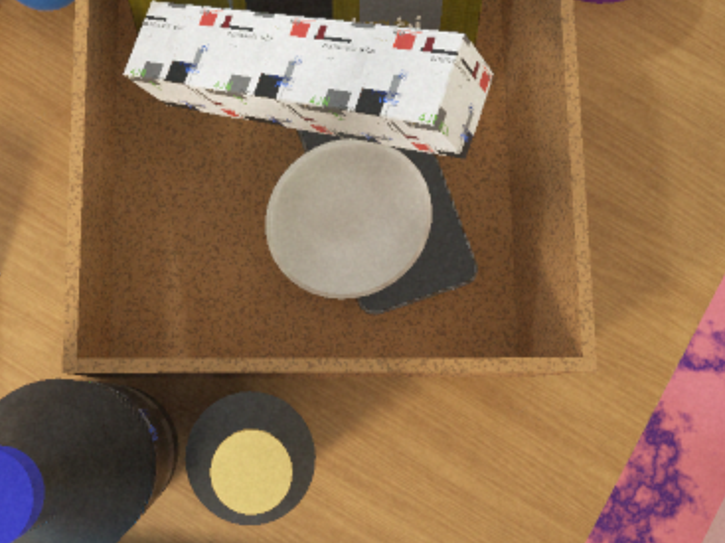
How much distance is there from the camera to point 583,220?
1.683 ft

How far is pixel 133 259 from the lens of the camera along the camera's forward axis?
600 millimetres

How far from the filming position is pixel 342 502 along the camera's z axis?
1.967 ft

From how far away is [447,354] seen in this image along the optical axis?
24.21 inches

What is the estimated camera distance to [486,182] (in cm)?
63.2

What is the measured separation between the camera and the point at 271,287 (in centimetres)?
60.8
